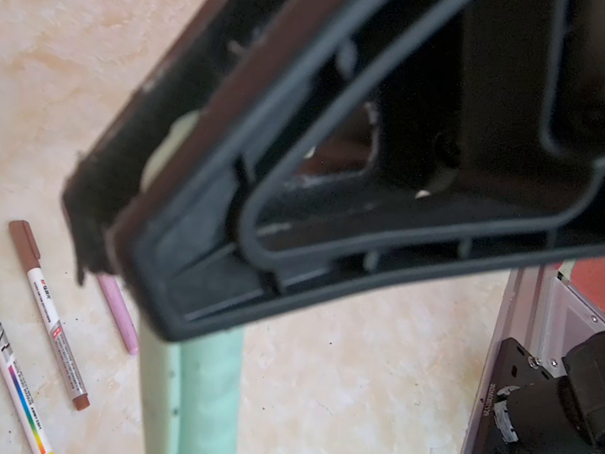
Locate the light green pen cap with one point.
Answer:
[207,404]

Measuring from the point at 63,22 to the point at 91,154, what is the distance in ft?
1.585

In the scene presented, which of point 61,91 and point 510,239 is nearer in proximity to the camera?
point 510,239

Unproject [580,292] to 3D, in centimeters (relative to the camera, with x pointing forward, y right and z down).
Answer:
(72.4, 38.0, 9.2)

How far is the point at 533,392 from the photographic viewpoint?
45.1cm

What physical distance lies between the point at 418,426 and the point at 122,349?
279 mm

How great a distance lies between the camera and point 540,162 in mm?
74

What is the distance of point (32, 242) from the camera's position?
274 mm

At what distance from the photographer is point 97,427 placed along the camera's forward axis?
0.248 metres

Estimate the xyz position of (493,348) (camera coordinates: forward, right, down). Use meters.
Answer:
(0.540, 0.203, 0.131)

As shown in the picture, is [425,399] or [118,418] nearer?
[118,418]

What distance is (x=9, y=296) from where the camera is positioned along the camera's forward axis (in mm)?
254

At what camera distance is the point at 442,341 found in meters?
0.498

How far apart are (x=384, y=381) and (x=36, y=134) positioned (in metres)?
0.383

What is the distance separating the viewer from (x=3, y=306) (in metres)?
0.249

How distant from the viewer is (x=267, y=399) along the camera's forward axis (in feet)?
1.102

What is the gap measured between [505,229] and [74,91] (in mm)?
422

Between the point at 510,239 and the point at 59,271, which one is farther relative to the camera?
the point at 59,271
